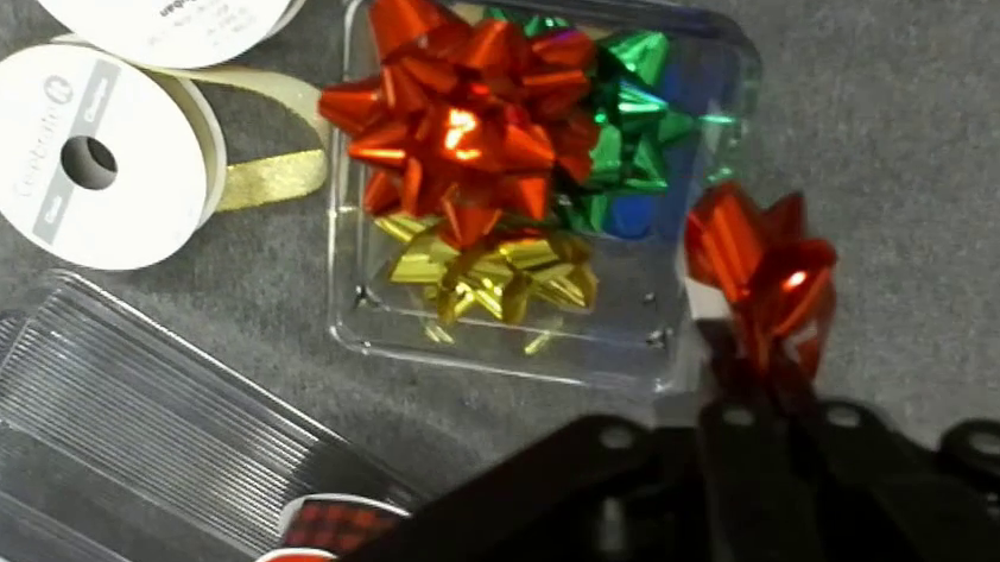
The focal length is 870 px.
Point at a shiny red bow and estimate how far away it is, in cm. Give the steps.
Position in the image: (464, 120)
Edges: (328, 89), (589, 158)
Size in the image = √((589 − 328)² + (158 − 89)²) = 270 px
True size ≈ 6.4 cm
Depth = focal length × true size / size in the image = 870 × 6.4 / 270 = 20.6 cm
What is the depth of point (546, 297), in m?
0.24
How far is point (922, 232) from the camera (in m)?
0.33
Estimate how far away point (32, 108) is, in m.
0.30
